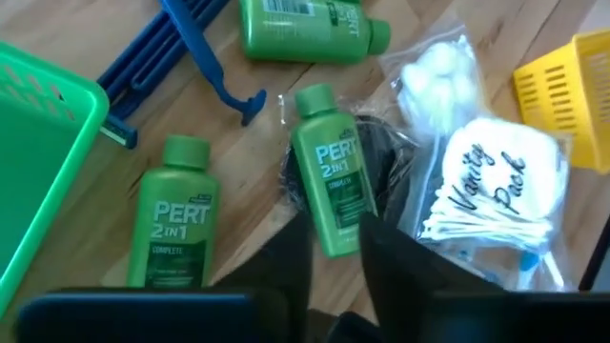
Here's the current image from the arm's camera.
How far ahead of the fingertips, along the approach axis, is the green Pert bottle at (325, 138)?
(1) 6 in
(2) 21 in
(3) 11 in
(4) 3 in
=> 4
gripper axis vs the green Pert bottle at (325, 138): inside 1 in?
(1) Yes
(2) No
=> 1
